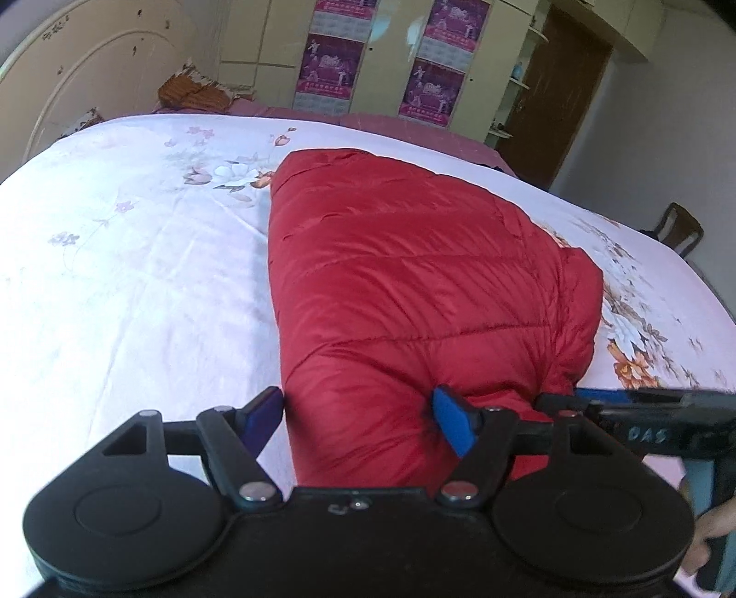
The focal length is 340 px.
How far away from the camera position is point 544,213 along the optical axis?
0.536 meters

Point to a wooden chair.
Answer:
[681,230]

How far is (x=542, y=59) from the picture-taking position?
6.722ft

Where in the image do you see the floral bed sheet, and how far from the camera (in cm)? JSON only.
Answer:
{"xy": [129, 258], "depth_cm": 21.7}

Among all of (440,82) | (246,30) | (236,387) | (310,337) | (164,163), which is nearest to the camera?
(310,337)

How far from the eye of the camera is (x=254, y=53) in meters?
1.677

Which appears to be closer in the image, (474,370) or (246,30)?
(474,370)

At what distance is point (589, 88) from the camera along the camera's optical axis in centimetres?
219.7

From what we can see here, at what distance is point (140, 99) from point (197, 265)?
1.290 m

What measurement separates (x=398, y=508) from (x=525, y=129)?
3376 mm

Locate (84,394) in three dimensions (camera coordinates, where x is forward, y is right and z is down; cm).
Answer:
(13.8, -15.0, 4.4)

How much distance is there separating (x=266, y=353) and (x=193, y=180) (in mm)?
238

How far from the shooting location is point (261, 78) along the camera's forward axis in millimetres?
1819

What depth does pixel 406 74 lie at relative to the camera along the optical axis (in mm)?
1891

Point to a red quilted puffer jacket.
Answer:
(414, 285)

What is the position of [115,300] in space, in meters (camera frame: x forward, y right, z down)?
(0.188, -0.165, -0.009)

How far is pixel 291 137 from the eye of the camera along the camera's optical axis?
1.478 feet

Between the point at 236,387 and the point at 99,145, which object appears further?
the point at 99,145

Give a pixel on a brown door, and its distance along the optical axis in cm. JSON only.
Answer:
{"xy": [561, 101], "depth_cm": 233.6}

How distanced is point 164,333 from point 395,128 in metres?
1.731

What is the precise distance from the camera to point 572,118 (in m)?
2.448
